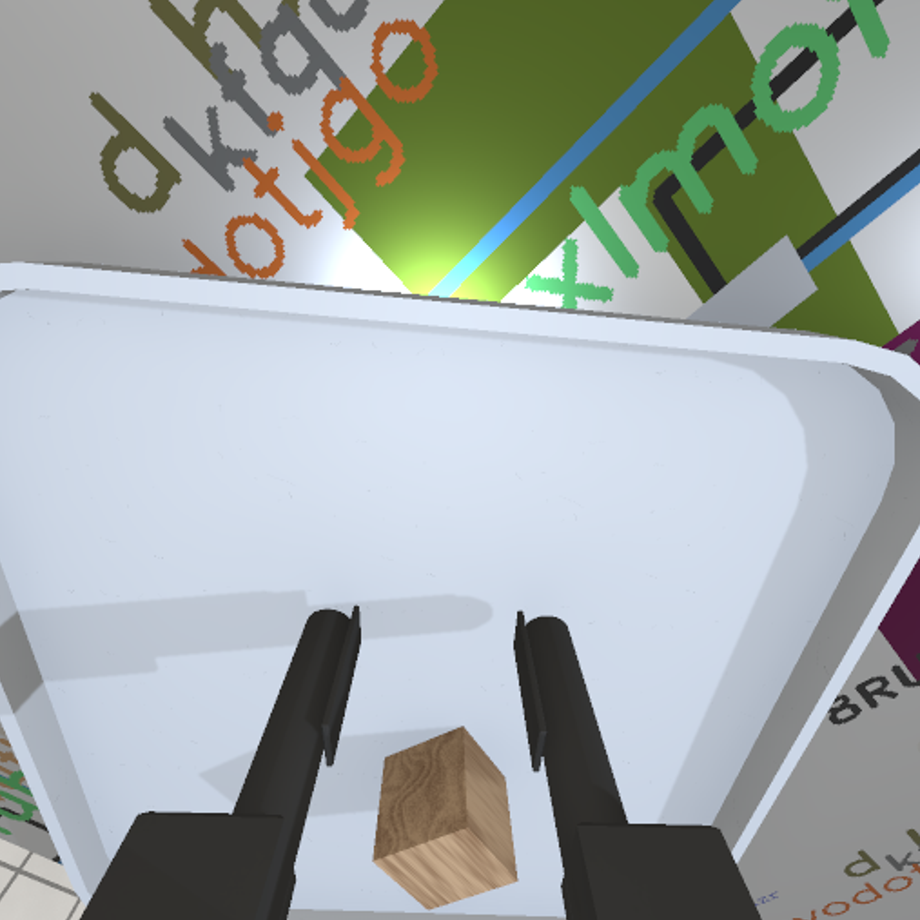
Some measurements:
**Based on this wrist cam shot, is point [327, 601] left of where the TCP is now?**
yes

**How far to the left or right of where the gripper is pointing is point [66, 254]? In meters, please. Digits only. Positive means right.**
-0.07

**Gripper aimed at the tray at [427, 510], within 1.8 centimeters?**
no

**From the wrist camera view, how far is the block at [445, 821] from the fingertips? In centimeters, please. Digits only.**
5

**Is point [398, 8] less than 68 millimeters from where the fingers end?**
no

